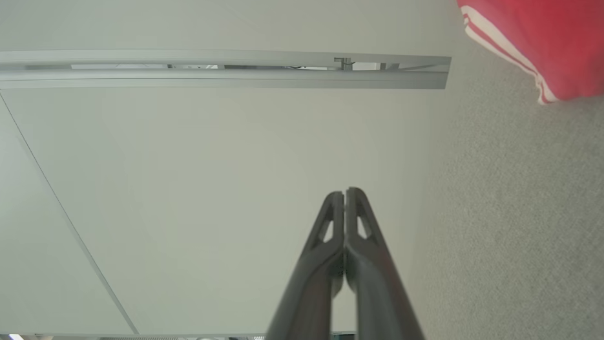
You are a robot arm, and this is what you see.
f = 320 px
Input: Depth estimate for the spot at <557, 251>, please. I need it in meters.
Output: About 0.18 meters
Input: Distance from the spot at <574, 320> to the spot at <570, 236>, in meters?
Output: About 0.05 meters
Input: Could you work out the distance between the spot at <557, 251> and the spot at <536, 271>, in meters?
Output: About 0.03 meters
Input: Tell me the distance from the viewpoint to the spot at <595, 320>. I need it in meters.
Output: About 0.15 meters
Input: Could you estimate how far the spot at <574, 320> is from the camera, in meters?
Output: About 0.16 meters
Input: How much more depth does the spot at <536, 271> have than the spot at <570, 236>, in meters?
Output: About 0.03 meters
